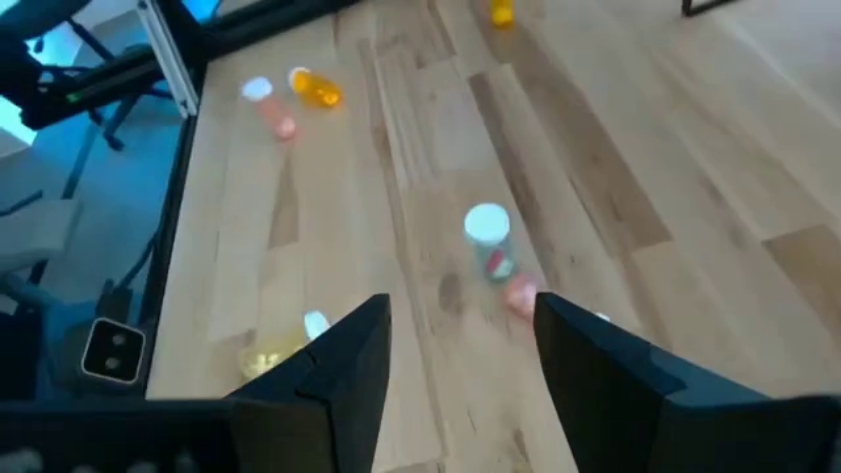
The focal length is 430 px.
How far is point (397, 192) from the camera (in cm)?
36.6
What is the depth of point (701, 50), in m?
0.36
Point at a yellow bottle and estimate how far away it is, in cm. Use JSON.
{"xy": [319, 92], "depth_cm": 45.5}
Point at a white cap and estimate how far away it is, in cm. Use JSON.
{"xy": [486, 221], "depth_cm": 25.4}
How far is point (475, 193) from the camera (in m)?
0.34
